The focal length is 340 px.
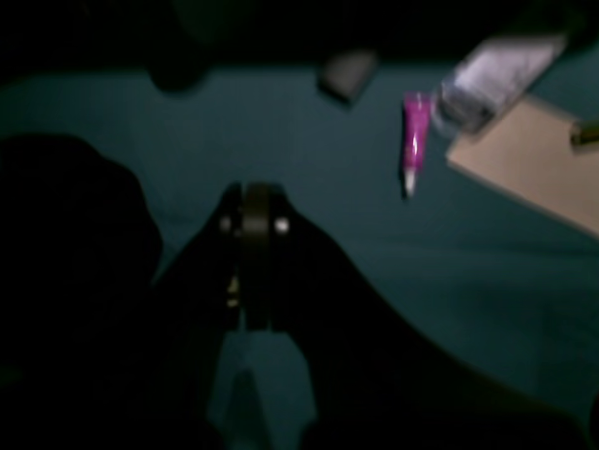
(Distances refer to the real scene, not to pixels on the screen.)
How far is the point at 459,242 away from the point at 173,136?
10.68 inches

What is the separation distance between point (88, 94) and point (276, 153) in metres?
0.201

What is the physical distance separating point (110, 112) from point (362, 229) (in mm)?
266

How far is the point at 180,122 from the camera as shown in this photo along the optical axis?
0.318m

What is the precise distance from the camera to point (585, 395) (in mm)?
283

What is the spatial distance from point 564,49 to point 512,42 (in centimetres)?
5.1

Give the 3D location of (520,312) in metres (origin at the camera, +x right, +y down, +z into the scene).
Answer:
(0.173, 0.069, 0.290)

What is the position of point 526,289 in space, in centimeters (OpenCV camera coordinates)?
(17.9, 5.1, 29.2)

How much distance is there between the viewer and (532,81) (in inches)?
12.02

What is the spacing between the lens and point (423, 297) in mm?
294

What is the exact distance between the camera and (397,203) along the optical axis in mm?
303

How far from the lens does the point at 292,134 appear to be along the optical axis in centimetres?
31.3

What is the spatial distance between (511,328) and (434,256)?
80 millimetres

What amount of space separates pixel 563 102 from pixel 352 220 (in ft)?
0.643

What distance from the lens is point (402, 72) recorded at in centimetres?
31.4

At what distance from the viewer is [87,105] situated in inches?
12.65

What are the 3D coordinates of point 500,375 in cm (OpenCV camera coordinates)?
(15.6, 11.8, 28.6)

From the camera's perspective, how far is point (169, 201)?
310 millimetres
